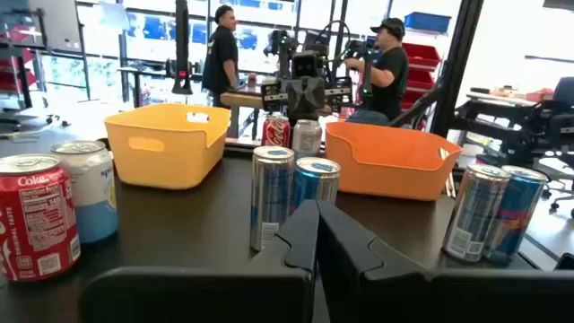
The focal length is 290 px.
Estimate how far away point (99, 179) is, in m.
0.348
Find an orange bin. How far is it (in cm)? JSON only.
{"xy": [387, 157], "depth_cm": 72.5}
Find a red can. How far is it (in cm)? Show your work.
Pixel: (39, 229)
Edges: (40, 154), (40, 279)
Apparent span = 279 - 154 = 125 px
Real span ≈ 12.9 cm
Depth = focal length · real span / apparent span = 290 · 12.9 / 125 = 29.9 cm
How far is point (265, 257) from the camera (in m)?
0.064
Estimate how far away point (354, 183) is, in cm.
57.3
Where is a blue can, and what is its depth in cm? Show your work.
Pixel: (507, 232)
Edges: (503, 263), (525, 169)
Apparent span = √((525 - 503)² + (263 - 169)²) = 97 px
Real span ≈ 13.4 cm
Depth = focal length · real span / apparent span = 290 · 13.4 / 97 = 40.1 cm
